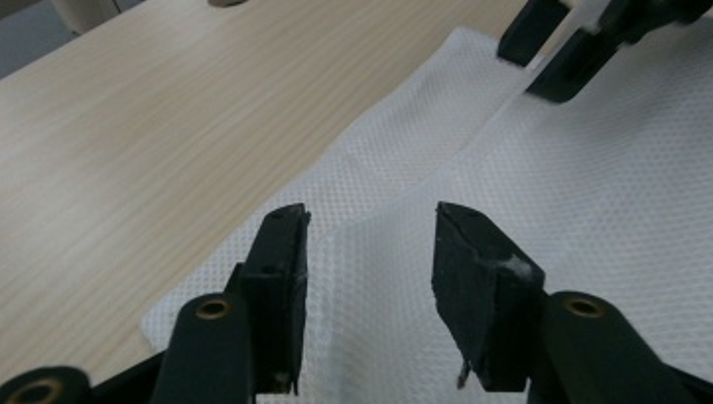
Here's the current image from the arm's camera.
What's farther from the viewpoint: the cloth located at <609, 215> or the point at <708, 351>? The cloth located at <609, 215>.
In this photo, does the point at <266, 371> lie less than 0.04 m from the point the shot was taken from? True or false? False.
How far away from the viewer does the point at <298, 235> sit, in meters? 0.091 m.
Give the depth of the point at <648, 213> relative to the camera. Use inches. 8.0 in.
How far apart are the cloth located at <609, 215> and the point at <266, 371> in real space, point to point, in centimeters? 19.2 cm.
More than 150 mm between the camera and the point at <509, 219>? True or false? True.
